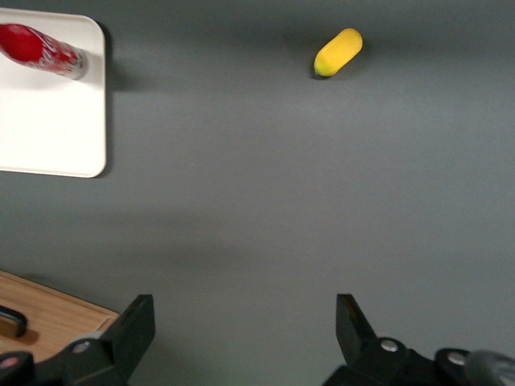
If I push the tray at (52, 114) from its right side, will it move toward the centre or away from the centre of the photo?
Away from the centre.
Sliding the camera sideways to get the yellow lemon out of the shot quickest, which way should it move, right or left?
Left.
